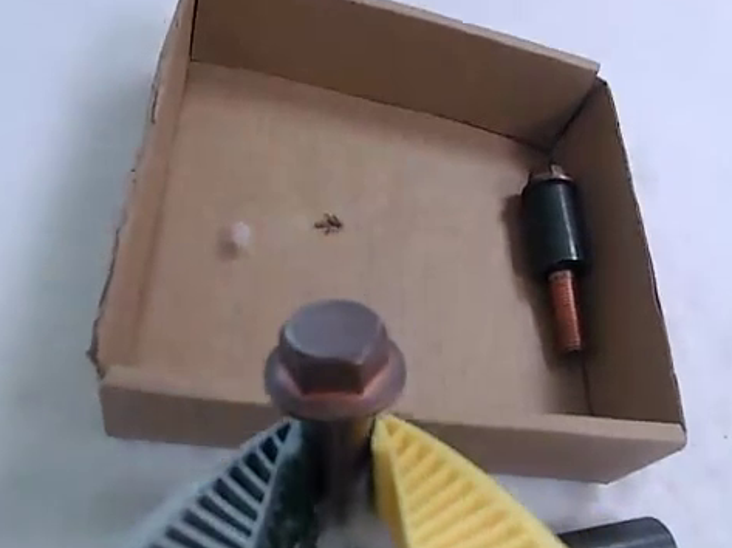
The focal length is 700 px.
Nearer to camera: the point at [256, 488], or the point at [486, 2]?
From the camera's viewpoint, the closer of the point at [256, 488] and the point at [486, 2] is the point at [256, 488].

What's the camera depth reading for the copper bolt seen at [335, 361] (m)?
The depth of the copper bolt seen at [335, 361] is 0.103 metres.

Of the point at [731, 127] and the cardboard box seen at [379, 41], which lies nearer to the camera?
Of the point at [731, 127] and the cardboard box seen at [379, 41], the lower depth value goes to the cardboard box seen at [379, 41].

